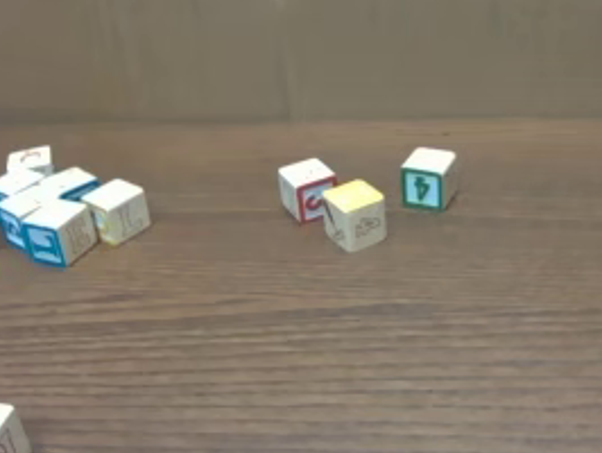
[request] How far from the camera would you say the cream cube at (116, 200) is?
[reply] That's 482 millimetres.
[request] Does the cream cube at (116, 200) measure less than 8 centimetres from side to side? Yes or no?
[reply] Yes.
